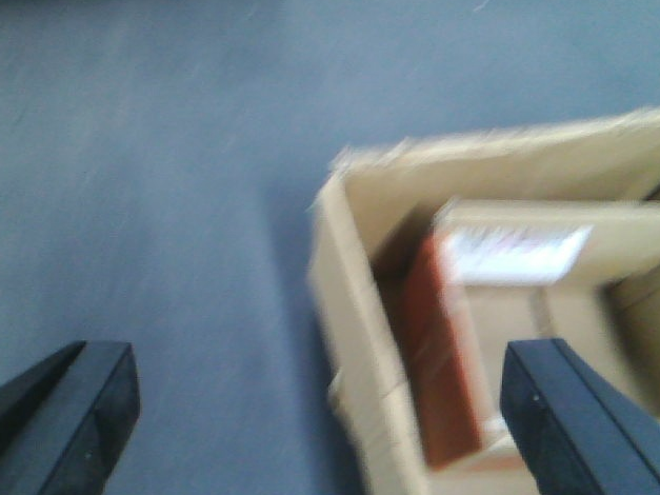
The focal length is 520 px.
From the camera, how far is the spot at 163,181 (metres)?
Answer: 0.538 meters
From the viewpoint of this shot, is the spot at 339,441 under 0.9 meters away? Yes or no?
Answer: yes
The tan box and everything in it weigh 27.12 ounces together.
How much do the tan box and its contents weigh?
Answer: Together they weigh 27.12 ounces.
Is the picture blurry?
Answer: Yes, it's quite blurry.
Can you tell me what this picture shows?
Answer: A blurry view past two dark gripper fingers shows an open tan box on a blue-grey surface, with a smaller box with a red side and a white label inside it.
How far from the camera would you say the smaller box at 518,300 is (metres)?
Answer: 0.470 meters
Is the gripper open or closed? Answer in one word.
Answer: Open
